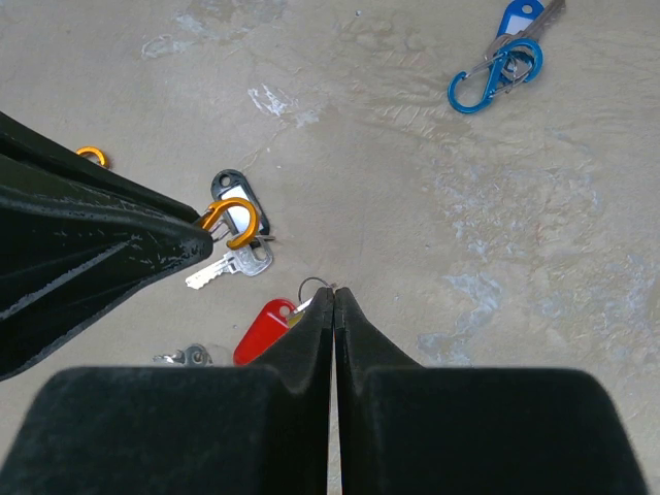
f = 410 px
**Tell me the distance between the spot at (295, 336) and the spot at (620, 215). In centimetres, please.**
About 20.0 cm.

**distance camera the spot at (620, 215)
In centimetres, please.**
About 21.1 cm.

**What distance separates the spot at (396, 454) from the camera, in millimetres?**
About 30 mm.

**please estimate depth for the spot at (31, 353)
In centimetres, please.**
About 11.6 cm.

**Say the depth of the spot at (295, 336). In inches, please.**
About 3.8 in.

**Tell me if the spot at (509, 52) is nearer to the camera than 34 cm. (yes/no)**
Yes.

